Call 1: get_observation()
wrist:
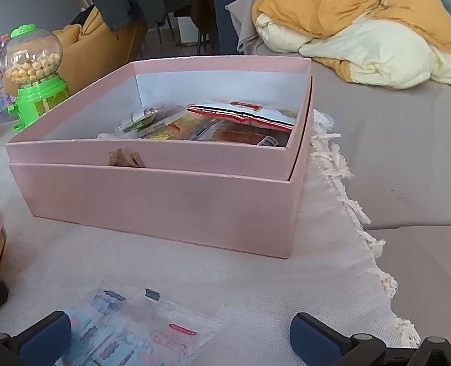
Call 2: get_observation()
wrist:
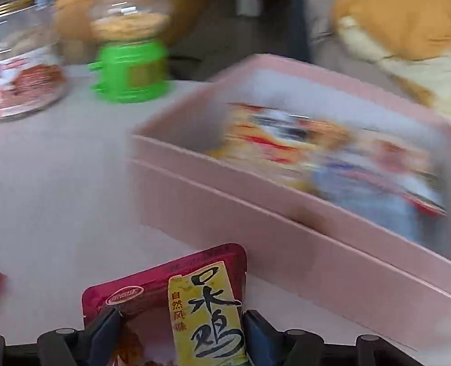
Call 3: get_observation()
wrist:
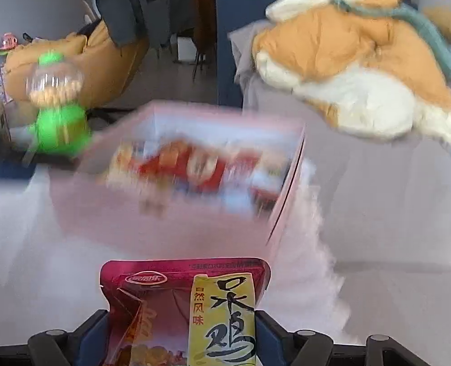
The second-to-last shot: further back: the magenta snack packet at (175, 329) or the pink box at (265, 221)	pink box
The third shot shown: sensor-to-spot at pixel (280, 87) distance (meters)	1.07
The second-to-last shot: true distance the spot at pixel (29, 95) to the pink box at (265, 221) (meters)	0.32
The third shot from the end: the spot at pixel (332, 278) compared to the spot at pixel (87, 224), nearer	spot at pixel (332, 278)
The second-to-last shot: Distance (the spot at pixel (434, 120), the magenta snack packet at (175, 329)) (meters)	0.29
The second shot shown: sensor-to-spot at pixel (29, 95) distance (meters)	0.33
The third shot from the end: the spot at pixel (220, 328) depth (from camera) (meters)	0.15
